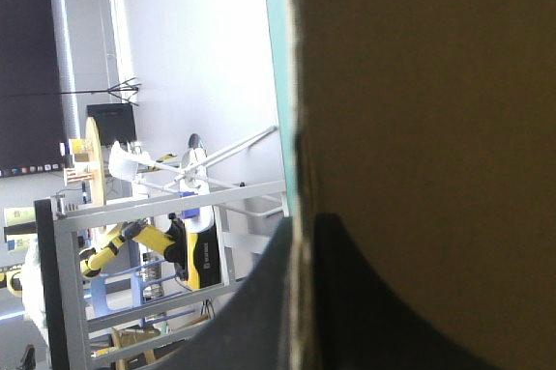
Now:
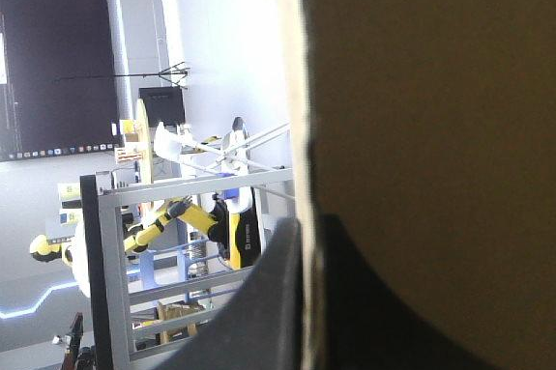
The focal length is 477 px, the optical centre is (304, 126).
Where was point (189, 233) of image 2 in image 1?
[141, 254]
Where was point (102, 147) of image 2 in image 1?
[47, 167]
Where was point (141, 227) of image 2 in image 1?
[93, 251]
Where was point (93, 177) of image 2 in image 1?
[48, 201]
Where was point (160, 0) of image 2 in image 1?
[109, 14]
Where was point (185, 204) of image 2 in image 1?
[140, 224]
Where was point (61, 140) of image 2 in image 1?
[2, 161]
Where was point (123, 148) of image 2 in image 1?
[72, 168]
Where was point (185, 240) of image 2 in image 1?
[137, 261]
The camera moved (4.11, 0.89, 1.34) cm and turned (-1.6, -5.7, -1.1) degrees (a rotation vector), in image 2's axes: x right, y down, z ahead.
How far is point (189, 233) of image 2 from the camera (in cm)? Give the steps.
In image 1: (141, 254)
Lens distortion: small
Without the rotation = (141, 254) rotated by (1.6, 5.7, 1.1) degrees = (191, 234)
Shift in x = 191 - 189 = 2 px, too small to triangulate
Depth ~ 478.6 cm
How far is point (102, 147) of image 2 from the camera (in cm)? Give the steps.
In image 1: (47, 167)
Lens distortion: small
Without the rotation = (47, 167) rotated by (1.6, 5.7, 1.1) degrees = (105, 148)
Shift in x = 105 - 102 = 3 px, too small to triangulate
Depth ~ 482.7 cm
